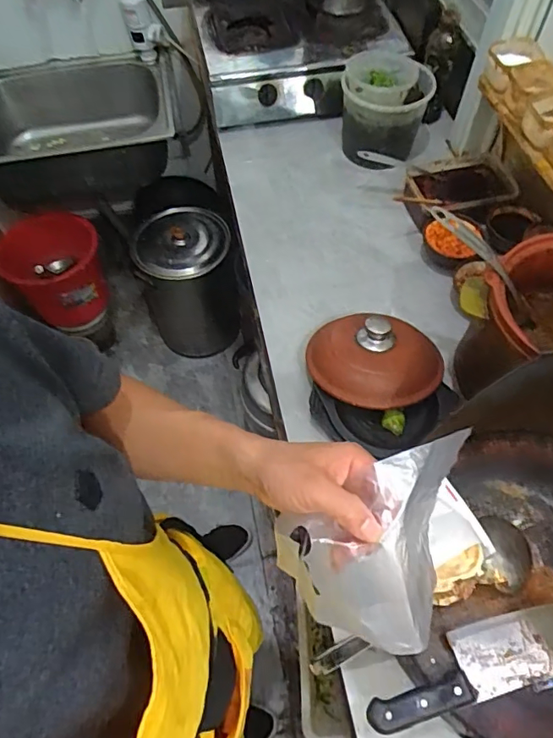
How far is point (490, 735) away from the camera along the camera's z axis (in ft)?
1.69

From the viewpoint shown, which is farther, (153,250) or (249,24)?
(153,250)

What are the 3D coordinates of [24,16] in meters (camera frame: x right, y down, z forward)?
(-0.509, -0.713, 1.013)

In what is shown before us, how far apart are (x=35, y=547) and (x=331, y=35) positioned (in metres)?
1.23

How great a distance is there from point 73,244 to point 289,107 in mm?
601

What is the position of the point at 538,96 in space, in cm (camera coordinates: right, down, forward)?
(41.1, -42.9, 78.7)

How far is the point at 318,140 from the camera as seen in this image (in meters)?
1.11

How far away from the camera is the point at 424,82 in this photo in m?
1.00

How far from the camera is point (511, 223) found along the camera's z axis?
37.63 inches

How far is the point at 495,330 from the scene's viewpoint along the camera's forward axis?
654 millimetres

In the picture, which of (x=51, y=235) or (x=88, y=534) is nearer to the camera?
(x=88, y=534)

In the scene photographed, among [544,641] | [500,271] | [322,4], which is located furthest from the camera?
[322,4]

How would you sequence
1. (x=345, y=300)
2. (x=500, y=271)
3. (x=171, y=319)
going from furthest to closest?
(x=171, y=319) → (x=345, y=300) → (x=500, y=271)

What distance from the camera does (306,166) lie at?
1098mm

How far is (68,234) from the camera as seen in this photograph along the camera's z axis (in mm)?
1204

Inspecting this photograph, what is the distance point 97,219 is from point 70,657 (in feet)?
4.84

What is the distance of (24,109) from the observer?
115.3 centimetres

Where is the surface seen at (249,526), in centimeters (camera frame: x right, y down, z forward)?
(-7.6, 44.8, 142.3)

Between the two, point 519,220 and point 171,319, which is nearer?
point 519,220

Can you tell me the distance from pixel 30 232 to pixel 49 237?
4.1 centimetres

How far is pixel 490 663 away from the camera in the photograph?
21.49 inches

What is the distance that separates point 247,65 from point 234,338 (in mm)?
751

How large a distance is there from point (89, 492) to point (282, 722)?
3.794ft
